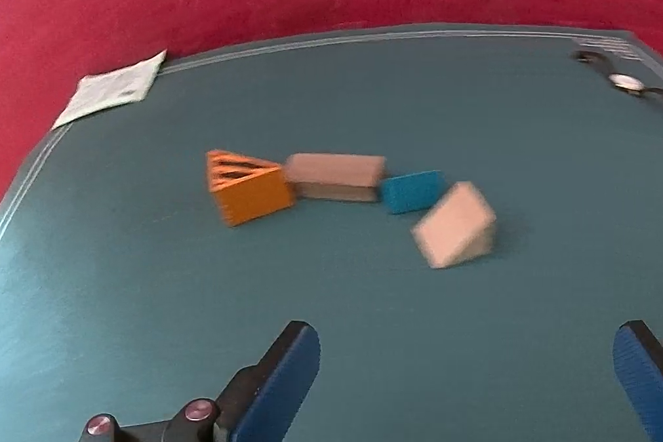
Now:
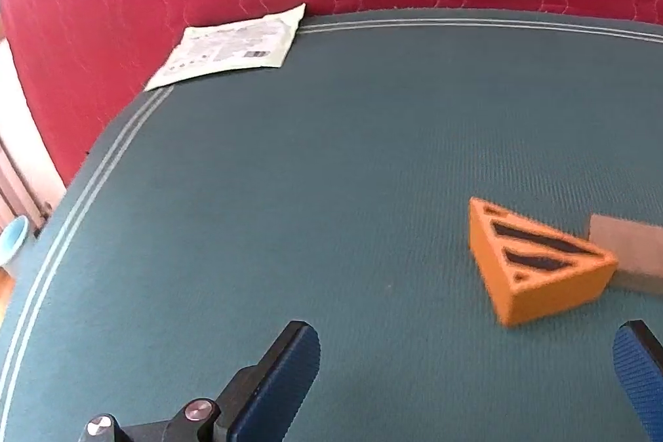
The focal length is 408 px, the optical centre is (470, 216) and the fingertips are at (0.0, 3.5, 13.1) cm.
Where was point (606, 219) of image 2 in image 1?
[304, 154]
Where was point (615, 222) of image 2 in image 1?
[309, 155]
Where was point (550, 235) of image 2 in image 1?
[245, 161]
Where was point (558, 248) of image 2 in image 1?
[249, 167]
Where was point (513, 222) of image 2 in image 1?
[229, 157]
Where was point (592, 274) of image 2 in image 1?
[263, 179]
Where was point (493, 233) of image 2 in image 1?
[215, 165]
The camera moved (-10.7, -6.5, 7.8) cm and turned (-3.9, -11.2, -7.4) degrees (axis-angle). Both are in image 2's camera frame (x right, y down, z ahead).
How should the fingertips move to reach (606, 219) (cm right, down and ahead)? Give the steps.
Match in image 1: (304, 154)
Lens distortion: too large to triangulate
Depth by eye ≈ 16.6 cm
Right of the camera ≈ 5.7 cm
Down from the camera ≈ 0.1 cm
From the fingertips = (right, down, depth) - fingertips = (5.7, 0.1, 16.6) - (0.0, 3.5, 13.1) = (5.7, -3.4, 3.5) cm
Between the fingers? no
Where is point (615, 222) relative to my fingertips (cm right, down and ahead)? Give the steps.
Match in image 1: (309, 155)
Lens distortion: too large to triangulate
Depth by eye ≈ 16.5 cm
Right of the camera ≈ 6.1 cm
Down from the camera ≈ 0.2 cm
From the fingertips = (right, down, depth) - fingertips = (6.1, 0.2, 16.5) - (0.0, 3.5, 13.1) = (6.1, -3.3, 3.4) cm
Between the fingers? no
